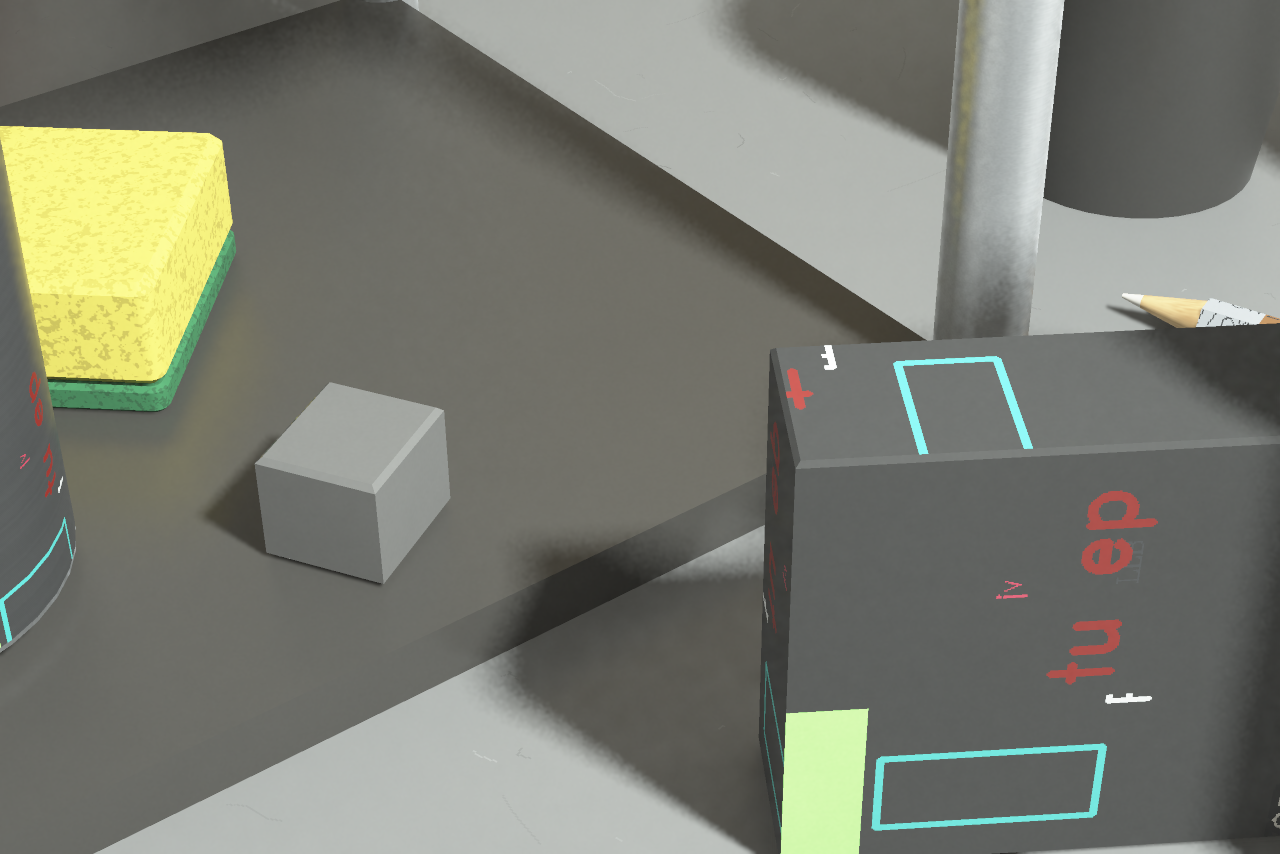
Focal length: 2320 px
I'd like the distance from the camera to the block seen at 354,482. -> 388 mm
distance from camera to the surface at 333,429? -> 400 mm
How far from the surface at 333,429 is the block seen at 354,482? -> 16 mm
